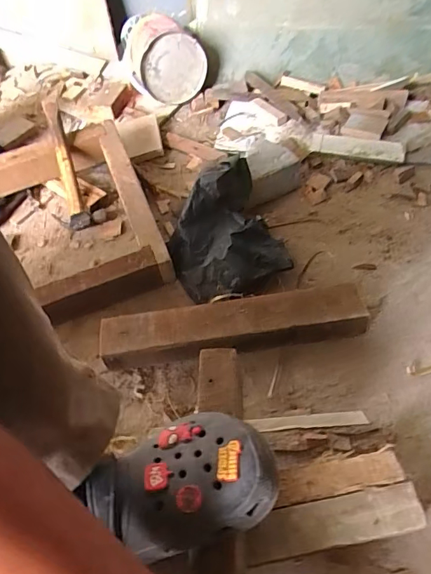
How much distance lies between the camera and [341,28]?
40.28 inches

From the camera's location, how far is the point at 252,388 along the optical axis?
0.60 meters

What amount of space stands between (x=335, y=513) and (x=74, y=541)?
11.33 inches

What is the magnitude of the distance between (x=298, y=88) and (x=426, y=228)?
46.0cm

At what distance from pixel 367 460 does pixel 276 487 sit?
0.521 ft

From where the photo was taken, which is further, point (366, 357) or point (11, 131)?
point (11, 131)

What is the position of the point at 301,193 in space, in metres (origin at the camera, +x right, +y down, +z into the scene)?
(0.160, -0.174, 0.824)

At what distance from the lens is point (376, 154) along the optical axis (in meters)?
0.87

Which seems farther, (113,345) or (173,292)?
(173,292)

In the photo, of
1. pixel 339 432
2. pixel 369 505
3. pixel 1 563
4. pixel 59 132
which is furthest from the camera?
pixel 59 132

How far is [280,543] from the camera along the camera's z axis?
436 mm

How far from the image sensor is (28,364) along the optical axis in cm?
29.8

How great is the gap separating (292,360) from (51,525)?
42.6 cm

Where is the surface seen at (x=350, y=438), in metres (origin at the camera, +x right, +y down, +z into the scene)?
(0.167, 0.187, 0.547)

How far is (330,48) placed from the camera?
1035mm

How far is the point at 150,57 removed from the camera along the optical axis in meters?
0.96

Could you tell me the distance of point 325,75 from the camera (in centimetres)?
106.6

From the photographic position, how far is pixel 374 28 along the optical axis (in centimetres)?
101.4

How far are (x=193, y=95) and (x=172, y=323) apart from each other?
67.8cm

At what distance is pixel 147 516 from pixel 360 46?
107.2 centimetres

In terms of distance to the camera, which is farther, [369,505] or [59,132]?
[59,132]

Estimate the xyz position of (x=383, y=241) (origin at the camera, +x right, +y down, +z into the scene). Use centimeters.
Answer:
(27.9, -7.6, 73.9)

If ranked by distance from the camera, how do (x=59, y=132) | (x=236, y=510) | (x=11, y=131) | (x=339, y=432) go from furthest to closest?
(x=11, y=131)
(x=59, y=132)
(x=339, y=432)
(x=236, y=510)
